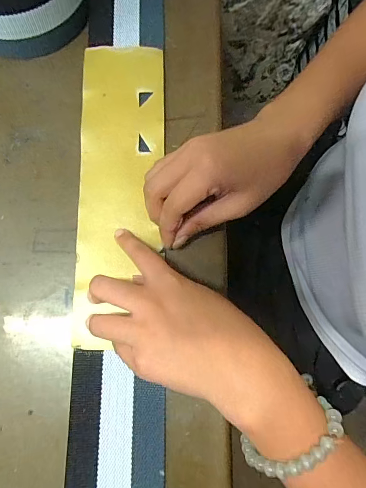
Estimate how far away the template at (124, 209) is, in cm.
30.6
